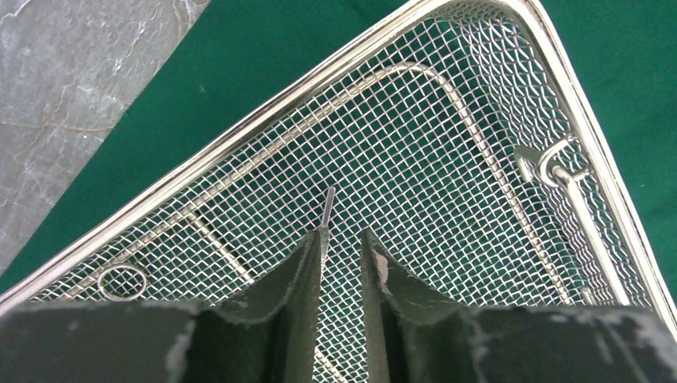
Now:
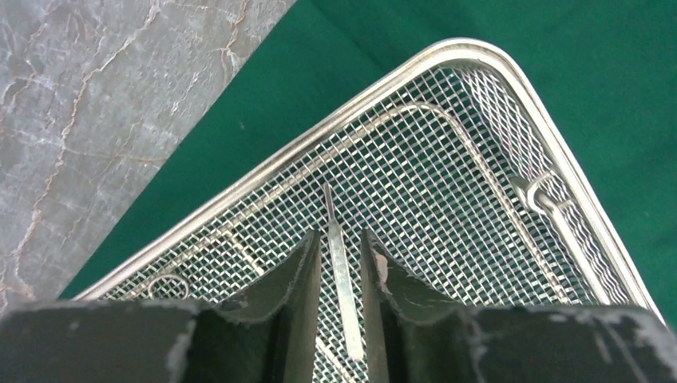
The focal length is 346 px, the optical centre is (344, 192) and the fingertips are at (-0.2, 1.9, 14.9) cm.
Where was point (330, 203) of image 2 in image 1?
[309, 179]
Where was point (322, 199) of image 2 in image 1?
[300, 174]
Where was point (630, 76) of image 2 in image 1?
[638, 34]
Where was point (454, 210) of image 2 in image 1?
[446, 185]
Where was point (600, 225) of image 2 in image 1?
[619, 200]
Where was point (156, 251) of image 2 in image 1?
[103, 238]
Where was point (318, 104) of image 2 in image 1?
[293, 63]
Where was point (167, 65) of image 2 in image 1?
[104, 12]
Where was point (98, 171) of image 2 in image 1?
[24, 145]
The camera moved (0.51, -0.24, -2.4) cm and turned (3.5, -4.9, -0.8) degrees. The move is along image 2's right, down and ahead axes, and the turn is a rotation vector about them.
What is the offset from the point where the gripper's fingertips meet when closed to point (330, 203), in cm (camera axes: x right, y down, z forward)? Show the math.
Match in image 1: (309, 179)
Lens distortion: small
Corrected for the turn = (309, 179) rotated by (-3.5, 4.9, 0.8) degrees = (339, 200)
Shift in x = 339 - 330 = 9 px, too small to triangulate
Depth ~ 20.8 cm
Right of the camera = (x - centre x) * depth / focal length = (330 - 344) * 20.8 / 346 = -0.8 cm
Down from the camera = (y - centre y) * depth / focal length = (203 - 192) * 20.8 / 346 = 0.7 cm
From the fingertips = (right, down, depth) - fingertips = (-0.8, 0.7, 20.8) - (-0.2, 1.9, 14.9) = (-0.6, -1.2, 5.9) cm
If I closed now, would that point be between the fingertips? no
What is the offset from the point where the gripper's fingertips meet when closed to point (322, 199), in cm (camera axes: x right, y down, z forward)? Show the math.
Match in image 1: (300, 174)
Lens distortion: small
Corrected for the turn = (300, 174) rotated by (-3.5, 4.9, 0.8) degrees = (330, 195)
Shift in x = 330 - 322 = 8 px, too small to triangulate
Depth ~ 21.1 cm
Right of the camera = (x - centre x) * depth / focal length = (322 - 344) * 21.1 / 346 = -1.3 cm
Down from the camera = (y - centre y) * depth / focal length = (199 - 192) * 21.1 / 346 = 0.4 cm
From the fingertips = (right, down, depth) - fingertips = (-1.3, 0.4, 21.1) - (-0.2, 1.9, 14.9) = (-1.1, -1.5, 6.2) cm
If I closed now, would that point be between the fingertips? no
